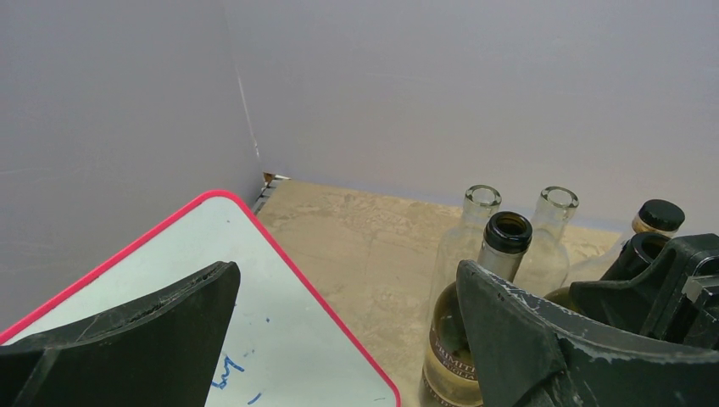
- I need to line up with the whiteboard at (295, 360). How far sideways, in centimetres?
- 5.4 centimetres left
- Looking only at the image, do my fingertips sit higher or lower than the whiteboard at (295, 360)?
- higher
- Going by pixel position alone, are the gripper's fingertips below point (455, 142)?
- yes
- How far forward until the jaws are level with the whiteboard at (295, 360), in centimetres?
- approximately 3.6 centimetres
